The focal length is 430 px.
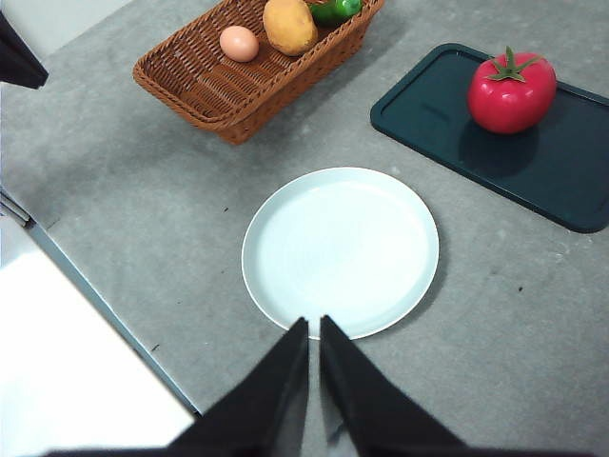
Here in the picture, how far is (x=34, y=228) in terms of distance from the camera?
20.33 inches

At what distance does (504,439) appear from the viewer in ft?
1.026

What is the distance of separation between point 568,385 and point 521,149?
0.229m

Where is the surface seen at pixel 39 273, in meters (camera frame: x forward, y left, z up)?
(0.473, 0.299, -0.051)

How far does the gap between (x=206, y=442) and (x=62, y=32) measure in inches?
33.34

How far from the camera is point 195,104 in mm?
566

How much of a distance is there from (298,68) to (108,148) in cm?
27.5

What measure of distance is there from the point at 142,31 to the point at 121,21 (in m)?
0.065

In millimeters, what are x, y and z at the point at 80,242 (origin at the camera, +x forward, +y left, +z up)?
(486, 261, -17)

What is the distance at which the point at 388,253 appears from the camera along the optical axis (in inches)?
15.93

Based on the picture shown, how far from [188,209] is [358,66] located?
28.4 cm

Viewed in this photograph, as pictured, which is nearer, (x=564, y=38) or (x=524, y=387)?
(x=524, y=387)

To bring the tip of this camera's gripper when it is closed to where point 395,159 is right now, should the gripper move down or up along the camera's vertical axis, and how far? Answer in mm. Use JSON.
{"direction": "up", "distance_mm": 104}

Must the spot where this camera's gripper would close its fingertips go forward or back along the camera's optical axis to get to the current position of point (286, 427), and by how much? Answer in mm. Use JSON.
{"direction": "back", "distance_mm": 39}

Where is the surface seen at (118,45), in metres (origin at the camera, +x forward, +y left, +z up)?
(0.693, 0.311, 0.293)

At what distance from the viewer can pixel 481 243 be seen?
1.303 ft

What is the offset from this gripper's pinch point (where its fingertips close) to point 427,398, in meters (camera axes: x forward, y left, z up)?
(0.213, -0.089, -0.104)

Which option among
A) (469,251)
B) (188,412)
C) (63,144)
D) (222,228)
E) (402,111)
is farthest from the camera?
(63,144)

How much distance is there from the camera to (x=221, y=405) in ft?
0.255

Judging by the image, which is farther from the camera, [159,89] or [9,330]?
[159,89]

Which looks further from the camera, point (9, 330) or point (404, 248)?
point (9, 330)

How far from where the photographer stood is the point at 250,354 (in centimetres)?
38.1

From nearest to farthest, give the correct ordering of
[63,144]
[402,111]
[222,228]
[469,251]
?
[469,251], [222,228], [402,111], [63,144]

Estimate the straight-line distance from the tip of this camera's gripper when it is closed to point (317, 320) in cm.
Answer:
26.4

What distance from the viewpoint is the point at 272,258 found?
0.423 metres

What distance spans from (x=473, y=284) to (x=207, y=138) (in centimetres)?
35.5

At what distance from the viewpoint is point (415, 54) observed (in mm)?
548
